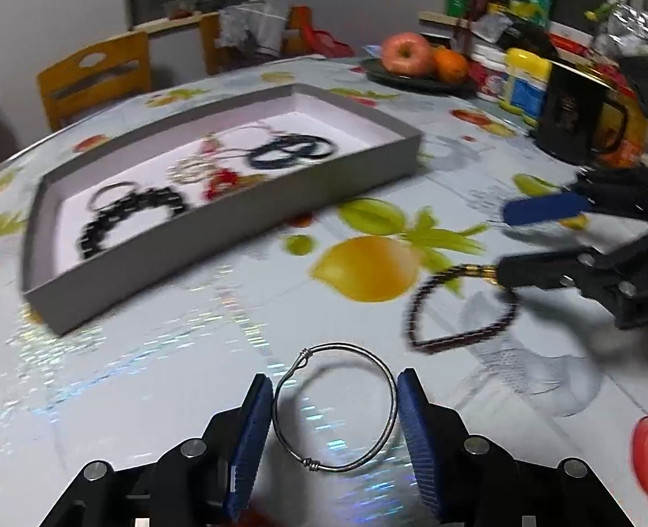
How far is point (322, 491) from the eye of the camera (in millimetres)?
105

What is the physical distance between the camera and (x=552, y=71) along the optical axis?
29.3 cm

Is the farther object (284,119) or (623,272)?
(284,119)

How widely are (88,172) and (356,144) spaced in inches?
10.32

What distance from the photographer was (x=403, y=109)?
1.353 feet

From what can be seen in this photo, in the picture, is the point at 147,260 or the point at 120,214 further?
the point at 120,214

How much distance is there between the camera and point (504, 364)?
0.469 feet

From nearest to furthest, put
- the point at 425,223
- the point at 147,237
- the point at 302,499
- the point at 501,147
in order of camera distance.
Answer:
the point at 302,499 → the point at 147,237 → the point at 425,223 → the point at 501,147

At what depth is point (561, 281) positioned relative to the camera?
133mm

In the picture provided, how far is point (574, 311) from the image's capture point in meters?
0.165

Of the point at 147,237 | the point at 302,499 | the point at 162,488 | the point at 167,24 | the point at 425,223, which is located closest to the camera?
the point at 162,488

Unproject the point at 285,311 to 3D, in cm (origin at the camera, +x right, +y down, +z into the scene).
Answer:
(-1.9, 2.4, 16.9)

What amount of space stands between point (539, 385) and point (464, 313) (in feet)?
0.180

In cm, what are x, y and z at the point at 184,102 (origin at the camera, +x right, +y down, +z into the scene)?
(-21.9, -25.7, 46.9)

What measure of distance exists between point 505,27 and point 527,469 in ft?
2.299

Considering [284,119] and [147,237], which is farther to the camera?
[284,119]

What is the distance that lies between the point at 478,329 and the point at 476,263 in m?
0.052

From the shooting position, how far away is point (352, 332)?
0.159m

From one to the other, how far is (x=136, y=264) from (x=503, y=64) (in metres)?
0.593

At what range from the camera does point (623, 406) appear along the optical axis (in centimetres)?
11.7

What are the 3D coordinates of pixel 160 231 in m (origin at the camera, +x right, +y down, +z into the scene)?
(-0.085, -0.018, 0.165)

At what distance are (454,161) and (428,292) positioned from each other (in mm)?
178

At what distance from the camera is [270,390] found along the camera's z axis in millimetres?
112
